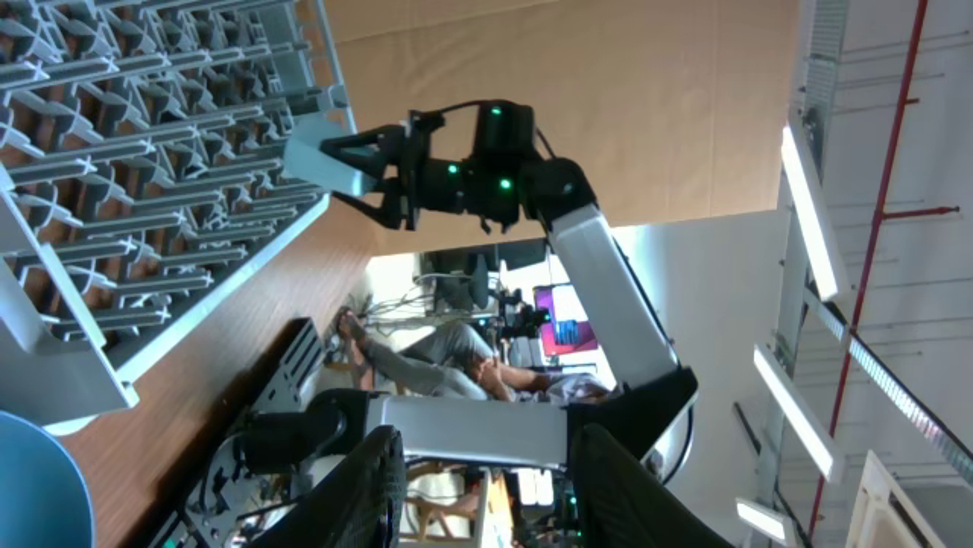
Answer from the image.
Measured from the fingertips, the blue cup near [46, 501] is 36.8 centimeters away.
